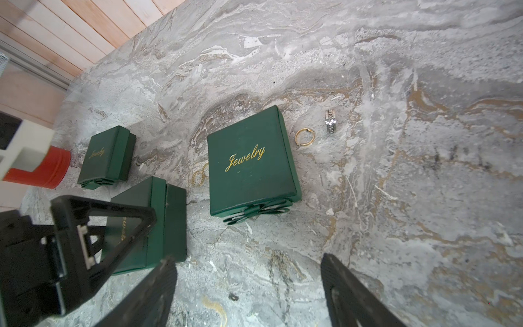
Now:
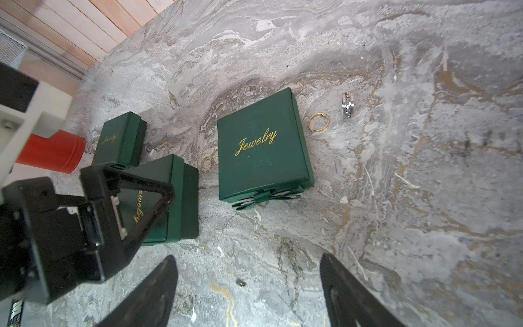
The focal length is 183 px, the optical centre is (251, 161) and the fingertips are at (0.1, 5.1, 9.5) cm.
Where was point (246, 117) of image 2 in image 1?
[235, 133]
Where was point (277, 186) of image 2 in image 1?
[267, 201]
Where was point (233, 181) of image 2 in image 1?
[224, 196]
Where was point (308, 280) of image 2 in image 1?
[299, 291]
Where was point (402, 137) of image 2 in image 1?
[380, 151]
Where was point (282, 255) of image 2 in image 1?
[273, 267]
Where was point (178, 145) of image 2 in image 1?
[168, 158]
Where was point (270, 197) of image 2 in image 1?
[260, 211]
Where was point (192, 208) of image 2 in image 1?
[176, 230]
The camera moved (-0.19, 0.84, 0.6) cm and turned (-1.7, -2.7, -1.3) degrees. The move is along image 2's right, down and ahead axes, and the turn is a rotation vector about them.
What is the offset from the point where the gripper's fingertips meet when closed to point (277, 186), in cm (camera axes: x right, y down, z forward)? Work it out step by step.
Match in image 1: (267, 201)
Lens distortion: small, but non-square pixels can throw off triangulation
Estimated depth: about 15.2 cm
Right of the camera = (x - centre x) * depth / focal length = (277 - 251) * 15.2 / 183 = 2.2 cm
Down from the camera = (y - centre y) * depth / focal length = (186 - 161) * 15.2 / 183 = 2.1 cm
Offset = (right, down, depth) - fingertips = (2.2, 2.1, 15.2) - (0.1, 5.1, 9.5) = (2.1, -3.0, 5.7) cm
Would the fingertips close on that exact spot? no
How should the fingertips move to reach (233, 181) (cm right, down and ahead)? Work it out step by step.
Match in image 1: (224, 196)
Lens distortion: small
Corrected for the turn = (224, 196) rotated by (1.7, 2.7, 1.3) degrees = (232, 190)
Parallax in y = 190 - 181 = 9 px, too small to triangulate
Estimated depth: about 17.2 cm
Right of the camera: about -1.6 cm
Down from the camera: about 1.7 cm
Offset = (right, down, depth) - fingertips = (-1.6, 1.7, 17.2) - (0.1, 5.1, 9.5) = (-1.7, -3.4, 7.7) cm
Would the fingertips close on that exact spot? no
